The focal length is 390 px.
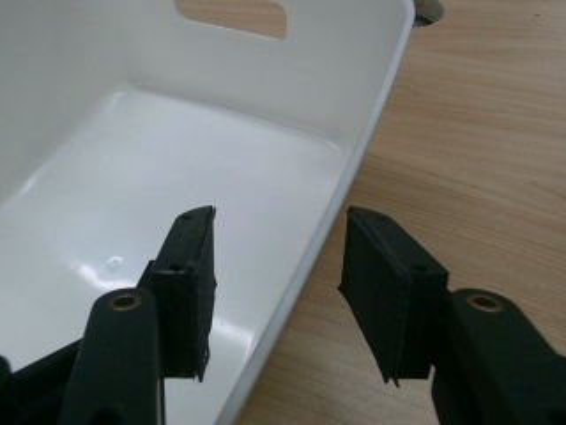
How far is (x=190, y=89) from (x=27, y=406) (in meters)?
0.236

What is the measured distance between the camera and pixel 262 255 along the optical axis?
197mm

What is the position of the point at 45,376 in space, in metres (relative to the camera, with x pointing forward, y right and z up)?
(0.059, -0.039, -0.027)

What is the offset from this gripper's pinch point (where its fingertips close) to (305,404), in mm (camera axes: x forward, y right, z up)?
(48, 11, -74)

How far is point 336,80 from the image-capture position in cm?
21.5

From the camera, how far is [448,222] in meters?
0.206

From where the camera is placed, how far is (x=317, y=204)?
0.214 meters

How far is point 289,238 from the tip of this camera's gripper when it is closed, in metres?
0.090

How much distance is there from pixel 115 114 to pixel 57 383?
23.5 centimetres

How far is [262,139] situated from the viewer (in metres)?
0.242

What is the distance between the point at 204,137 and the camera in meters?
0.244

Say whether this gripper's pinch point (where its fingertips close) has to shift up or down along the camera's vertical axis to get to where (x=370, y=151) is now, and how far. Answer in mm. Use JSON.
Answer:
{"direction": "up", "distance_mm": 43}

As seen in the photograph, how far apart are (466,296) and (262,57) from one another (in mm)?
192

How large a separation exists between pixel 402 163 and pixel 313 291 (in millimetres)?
94

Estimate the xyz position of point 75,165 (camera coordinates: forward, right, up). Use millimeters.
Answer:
(234, -133, 30)

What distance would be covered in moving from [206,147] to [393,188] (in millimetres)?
114

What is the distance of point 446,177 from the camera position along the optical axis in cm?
22.2

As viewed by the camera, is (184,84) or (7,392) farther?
(184,84)

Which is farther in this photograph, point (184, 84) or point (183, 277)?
point (184, 84)

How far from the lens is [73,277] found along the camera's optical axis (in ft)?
0.629

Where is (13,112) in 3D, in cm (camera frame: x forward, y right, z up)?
(20.8, -15.7, 5.8)

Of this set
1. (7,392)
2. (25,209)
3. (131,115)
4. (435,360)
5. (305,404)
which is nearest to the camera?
(7,392)

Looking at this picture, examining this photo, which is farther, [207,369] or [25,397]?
[207,369]

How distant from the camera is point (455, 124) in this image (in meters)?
0.244

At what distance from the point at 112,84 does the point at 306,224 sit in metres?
0.175

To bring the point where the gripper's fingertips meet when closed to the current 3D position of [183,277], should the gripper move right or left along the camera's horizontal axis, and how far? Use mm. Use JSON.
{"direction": "left", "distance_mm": 17}

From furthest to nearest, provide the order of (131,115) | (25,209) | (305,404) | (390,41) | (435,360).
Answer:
(131,115) → (25,209) → (390,41) → (305,404) → (435,360)
